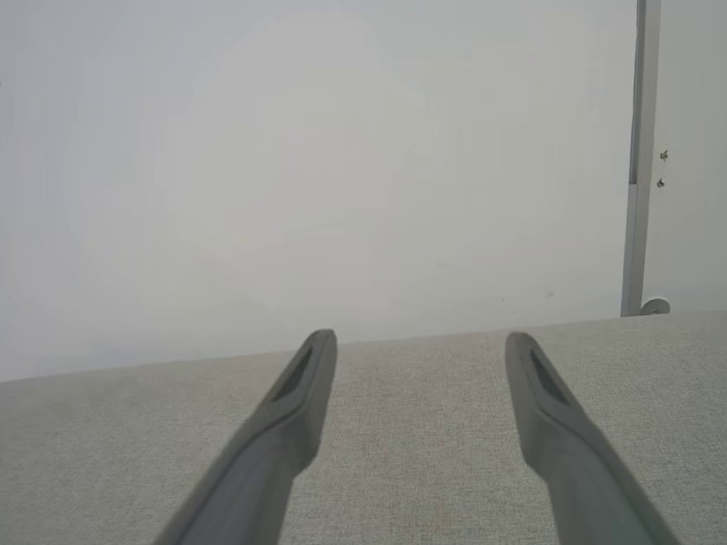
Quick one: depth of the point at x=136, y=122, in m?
0.559 m

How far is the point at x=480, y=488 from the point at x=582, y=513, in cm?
21.6 cm

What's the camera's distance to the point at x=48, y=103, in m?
0.565 m

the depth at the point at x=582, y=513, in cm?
6.2 cm

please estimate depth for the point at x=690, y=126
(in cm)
47.9 cm

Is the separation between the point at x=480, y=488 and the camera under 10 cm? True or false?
false

